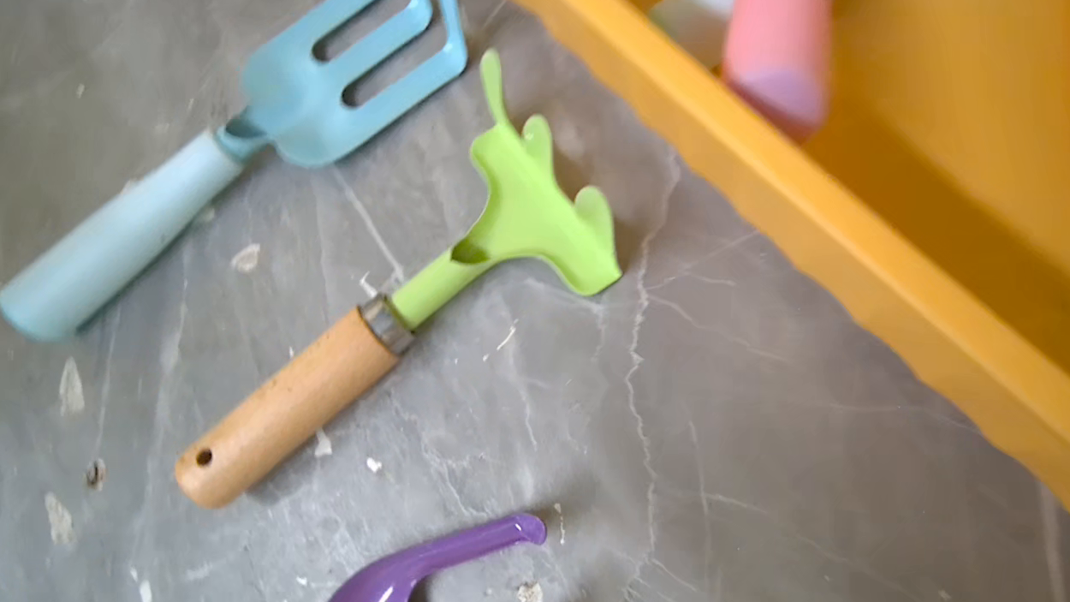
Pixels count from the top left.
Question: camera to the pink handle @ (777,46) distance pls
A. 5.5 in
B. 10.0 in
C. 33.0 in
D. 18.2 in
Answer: A

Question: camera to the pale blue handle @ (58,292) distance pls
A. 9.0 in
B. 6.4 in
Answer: A

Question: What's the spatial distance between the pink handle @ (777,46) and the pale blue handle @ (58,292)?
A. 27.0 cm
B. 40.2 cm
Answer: A

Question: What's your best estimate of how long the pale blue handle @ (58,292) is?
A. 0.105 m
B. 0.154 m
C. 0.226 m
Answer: A

